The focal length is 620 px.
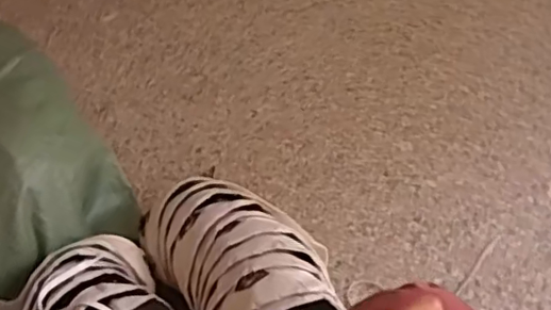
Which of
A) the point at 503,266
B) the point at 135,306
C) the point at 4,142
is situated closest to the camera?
the point at 135,306

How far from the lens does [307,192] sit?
3.445ft

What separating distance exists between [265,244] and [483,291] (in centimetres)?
35.3

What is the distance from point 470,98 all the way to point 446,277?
384 millimetres

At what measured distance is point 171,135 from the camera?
1.151 m

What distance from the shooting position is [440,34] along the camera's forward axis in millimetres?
1281

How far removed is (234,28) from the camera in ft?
4.459

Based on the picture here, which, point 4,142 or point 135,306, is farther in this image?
point 4,142

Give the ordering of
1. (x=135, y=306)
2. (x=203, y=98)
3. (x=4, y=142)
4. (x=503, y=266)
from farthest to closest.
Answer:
(x=203, y=98) → (x=503, y=266) → (x=4, y=142) → (x=135, y=306)

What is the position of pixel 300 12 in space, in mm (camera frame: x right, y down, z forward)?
(55, -315, 1358)

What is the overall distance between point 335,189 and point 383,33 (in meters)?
0.405

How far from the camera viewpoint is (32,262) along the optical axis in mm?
850

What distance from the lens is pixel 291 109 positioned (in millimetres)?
1181

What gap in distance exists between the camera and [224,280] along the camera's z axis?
31.04 inches

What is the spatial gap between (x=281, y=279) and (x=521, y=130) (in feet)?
1.948

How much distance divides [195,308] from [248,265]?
97 mm

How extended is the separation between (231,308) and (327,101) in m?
0.523

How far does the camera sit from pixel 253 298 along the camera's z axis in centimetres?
75.3

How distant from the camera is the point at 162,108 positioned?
119.7cm

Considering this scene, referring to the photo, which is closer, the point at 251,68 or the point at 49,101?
the point at 49,101

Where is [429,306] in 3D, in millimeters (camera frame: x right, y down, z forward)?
(86, 84, 355)

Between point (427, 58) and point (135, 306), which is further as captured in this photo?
point (427, 58)

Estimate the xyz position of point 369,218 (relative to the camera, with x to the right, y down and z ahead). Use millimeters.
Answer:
(151, 102, 1013)
